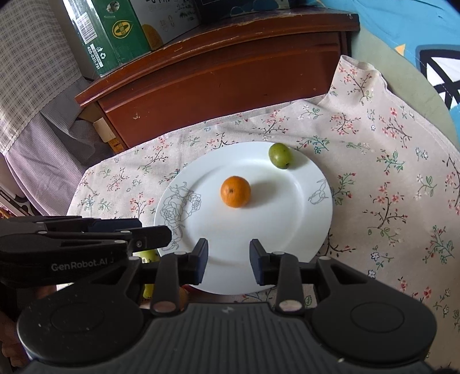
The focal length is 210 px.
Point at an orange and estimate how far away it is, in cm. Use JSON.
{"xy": [235, 190], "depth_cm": 23.5}
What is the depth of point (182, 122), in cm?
37.1
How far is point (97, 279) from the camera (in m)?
0.07
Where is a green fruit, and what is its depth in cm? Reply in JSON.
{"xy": [280, 155], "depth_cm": 24.9}
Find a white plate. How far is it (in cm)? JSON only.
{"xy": [288, 213], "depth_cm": 22.2}
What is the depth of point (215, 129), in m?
0.35
